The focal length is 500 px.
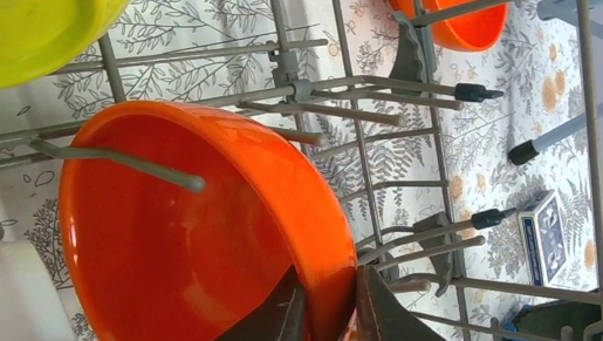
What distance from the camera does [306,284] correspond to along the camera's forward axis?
4.66 inches

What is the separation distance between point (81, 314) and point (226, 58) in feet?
0.482

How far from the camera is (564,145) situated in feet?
1.953

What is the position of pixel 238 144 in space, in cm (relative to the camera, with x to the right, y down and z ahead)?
(-1.6, -0.6, 13.0)

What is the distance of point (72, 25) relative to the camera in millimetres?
144

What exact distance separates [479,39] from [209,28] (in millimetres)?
200

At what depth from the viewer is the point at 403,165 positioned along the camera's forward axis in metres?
0.379

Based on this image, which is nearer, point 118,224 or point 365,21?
point 118,224

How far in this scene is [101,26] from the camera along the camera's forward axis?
0.477 ft

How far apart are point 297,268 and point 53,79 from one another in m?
0.157

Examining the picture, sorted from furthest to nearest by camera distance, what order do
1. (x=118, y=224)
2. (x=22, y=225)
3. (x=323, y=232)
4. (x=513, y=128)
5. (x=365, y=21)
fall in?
(x=513, y=128) → (x=365, y=21) → (x=22, y=225) → (x=118, y=224) → (x=323, y=232)

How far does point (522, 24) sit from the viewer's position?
0.529m

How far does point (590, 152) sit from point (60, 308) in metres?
0.212

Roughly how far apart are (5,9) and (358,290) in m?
0.109

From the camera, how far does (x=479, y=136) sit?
457 mm

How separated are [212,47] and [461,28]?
184mm

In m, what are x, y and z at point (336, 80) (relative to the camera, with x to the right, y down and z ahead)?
(0.021, -0.052, 0.294)

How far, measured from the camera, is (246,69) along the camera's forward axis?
288 millimetres

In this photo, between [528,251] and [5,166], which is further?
[528,251]

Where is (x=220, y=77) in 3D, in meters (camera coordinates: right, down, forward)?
(-0.042, -0.049, 0.276)

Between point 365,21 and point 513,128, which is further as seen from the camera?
point 513,128

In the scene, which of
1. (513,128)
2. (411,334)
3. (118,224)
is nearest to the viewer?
(411,334)

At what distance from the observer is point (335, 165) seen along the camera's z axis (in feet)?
1.085
